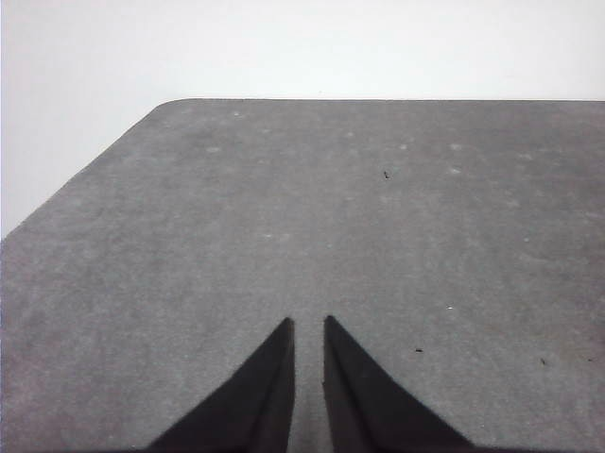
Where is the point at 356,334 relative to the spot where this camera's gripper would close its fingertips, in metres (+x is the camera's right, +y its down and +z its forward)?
(0.029, 0.040, 0.153)

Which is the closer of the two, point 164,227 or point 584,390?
point 584,390

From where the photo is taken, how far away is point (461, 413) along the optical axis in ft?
0.751

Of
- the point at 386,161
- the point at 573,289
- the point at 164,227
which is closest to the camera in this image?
the point at 573,289

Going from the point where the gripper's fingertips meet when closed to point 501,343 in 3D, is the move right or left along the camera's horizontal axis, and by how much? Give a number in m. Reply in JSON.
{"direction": "right", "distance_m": 0.119}

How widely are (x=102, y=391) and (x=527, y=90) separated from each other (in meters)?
0.702

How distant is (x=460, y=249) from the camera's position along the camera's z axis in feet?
1.157

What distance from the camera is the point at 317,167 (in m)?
0.489

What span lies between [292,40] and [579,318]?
544 millimetres

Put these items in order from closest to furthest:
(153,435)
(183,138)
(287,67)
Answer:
(153,435) < (183,138) < (287,67)

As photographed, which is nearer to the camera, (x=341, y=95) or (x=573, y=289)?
(x=573, y=289)

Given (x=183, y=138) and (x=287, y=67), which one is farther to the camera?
(x=287, y=67)

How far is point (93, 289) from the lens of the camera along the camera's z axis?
31.8 centimetres

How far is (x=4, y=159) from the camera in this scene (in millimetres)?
770

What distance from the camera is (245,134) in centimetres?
57.9

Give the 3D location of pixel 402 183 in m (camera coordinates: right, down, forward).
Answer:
(0.098, -0.046, 0.452)

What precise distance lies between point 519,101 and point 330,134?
1.067 feet

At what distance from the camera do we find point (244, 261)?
1.125ft

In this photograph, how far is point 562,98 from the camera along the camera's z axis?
0.681 metres

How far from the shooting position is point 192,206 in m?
0.417

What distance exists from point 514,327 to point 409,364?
7.9cm

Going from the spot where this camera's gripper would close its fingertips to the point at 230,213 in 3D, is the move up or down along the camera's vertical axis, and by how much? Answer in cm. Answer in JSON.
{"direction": "up", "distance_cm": 4.2}

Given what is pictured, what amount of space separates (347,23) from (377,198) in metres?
0.347

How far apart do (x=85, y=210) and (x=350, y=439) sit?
401mm

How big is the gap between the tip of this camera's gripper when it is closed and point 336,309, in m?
0.177

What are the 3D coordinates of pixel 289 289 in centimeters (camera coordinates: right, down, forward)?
(-1.5, 4.6, 31.5)

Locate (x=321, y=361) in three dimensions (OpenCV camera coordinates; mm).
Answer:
(7, 82, 259)
